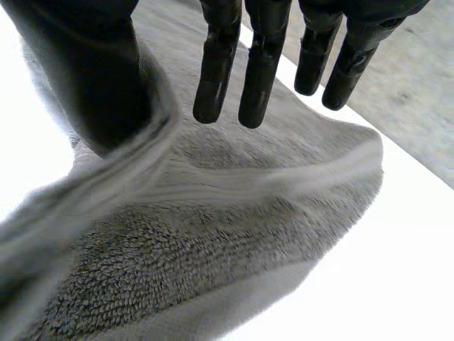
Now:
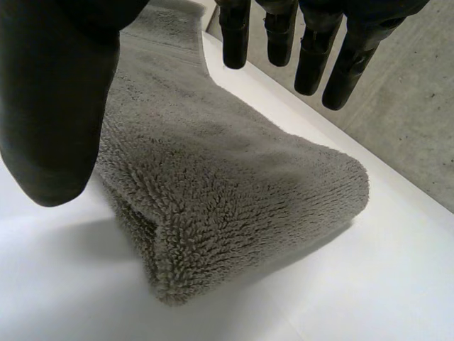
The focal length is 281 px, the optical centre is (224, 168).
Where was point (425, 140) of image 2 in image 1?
[377, 75]
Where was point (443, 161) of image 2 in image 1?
[391, 95]
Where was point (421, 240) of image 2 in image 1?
[357, 165]
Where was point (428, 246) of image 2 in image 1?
[364, 169]
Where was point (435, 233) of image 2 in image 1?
[373, 159]
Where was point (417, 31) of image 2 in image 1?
out of view
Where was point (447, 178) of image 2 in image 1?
[394, 112]
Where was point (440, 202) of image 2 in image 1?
[387, 135]
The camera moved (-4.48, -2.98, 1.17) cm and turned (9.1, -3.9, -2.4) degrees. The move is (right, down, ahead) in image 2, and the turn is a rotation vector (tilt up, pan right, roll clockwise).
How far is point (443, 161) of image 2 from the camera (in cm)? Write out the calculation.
In image 1: (391, 95)
Lens distortion: small
Corrected for the turn = (391, 95) rotated by (-9.1, 3.9, 2.4) degrees = (415, 146)
Parallax in x = 415 - 443 = -28 px
Pixels from centre = 415 - 224 = 191 px
Depth = (focal length * move right - pixels from centre * move ahead) / parallax = (281 * (-4.48) - 191 * 1.17) / (-28) = (-1258.88 - 223.47) / (-28) = -1482.35 / (-28) = 52.9 cm
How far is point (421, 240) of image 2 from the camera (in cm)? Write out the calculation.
In image 1: (357, 165)
Lens distortion: small
Corrected for the turn = (357, 165) rotated by (-9.1, 3.9, 2.4) degrees = (382, 217)
Parallax in x = 382 - 421 = -39 px
Pixels from centre = 382 - 224 = 158 px
Depth = (focal length * move right - pixels from centre * move ahead) / parallax = (281 * (-4.48) - 158 * 1.17) / (-39) = (-1258.88 - 184.86) / (-39) = -1443.74 / (-39) = 37.0 cm
